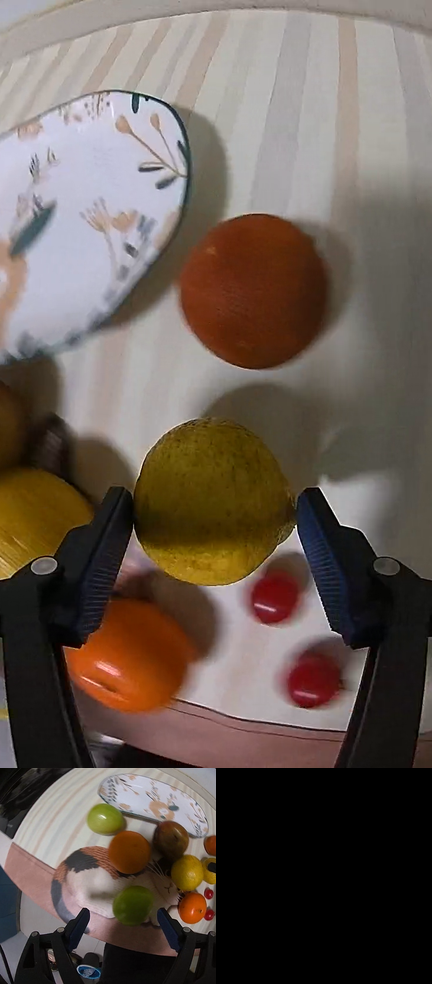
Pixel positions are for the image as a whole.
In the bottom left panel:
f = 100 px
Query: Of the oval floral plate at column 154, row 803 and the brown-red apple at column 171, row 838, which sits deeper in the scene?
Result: oval floral plate
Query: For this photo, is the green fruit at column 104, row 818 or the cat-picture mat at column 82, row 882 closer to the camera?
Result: green fruit
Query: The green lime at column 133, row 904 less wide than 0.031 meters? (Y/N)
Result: N
